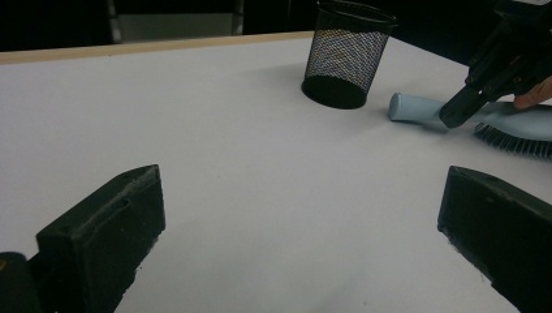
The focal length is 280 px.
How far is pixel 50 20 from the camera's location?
1.12 m

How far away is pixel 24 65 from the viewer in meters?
0.30

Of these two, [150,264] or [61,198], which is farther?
[61,198]

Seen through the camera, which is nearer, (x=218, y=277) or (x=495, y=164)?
(x=218, y=277)

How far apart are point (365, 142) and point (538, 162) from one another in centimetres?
20.3

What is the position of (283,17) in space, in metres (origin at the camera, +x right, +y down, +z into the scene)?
(0.044, -0.875, 1.774)

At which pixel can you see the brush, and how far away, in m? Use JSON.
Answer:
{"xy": [417, 107], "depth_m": 0.311}

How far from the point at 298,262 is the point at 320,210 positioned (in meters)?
0.05

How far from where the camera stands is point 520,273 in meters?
0.07

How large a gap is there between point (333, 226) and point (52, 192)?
0.18m

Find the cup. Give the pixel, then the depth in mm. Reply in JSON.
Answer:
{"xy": [346, 56], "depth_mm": 297}

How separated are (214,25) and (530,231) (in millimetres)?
1936

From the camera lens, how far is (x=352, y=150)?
269mm

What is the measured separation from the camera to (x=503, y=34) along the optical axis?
0.887ft

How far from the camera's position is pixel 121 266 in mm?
66

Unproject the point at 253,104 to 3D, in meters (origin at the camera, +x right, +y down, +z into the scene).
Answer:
(-0.025, -0.056, 0.307)

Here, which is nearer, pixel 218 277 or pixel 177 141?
pixel 218 277

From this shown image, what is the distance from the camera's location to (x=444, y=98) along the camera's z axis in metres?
0.41

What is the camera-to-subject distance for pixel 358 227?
0.20 meters
